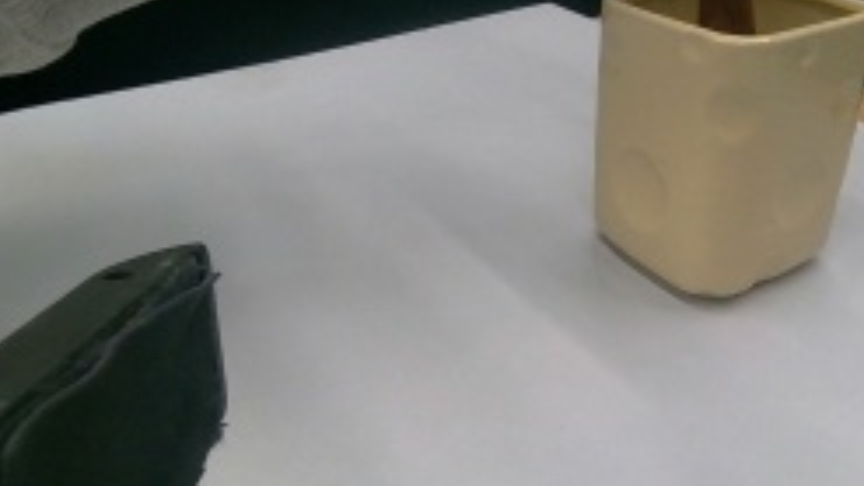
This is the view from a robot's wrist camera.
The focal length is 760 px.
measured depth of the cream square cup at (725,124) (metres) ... 0.26
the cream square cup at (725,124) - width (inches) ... 4
